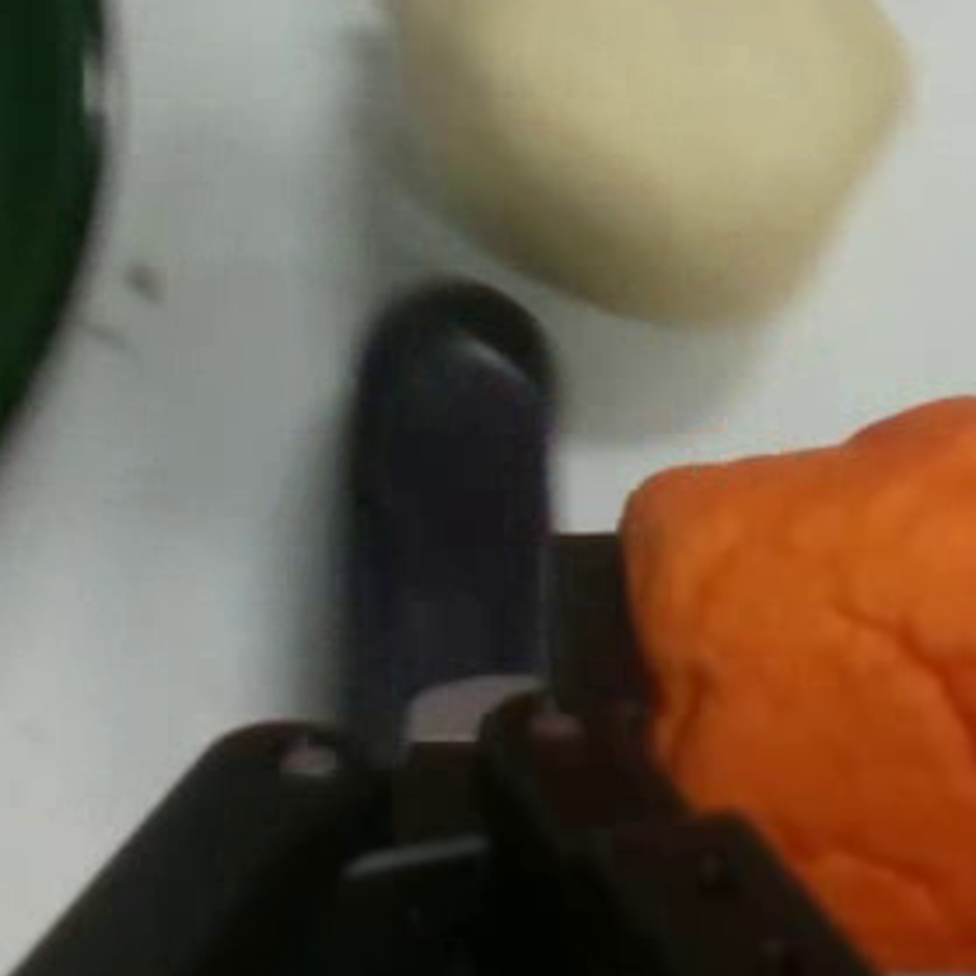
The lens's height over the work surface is 14 inches.
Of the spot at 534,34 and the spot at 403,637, the spot at 403,637 is lower.
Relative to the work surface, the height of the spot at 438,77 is 2 inches.
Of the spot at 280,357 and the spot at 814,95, the spot at 814,95 is higher.
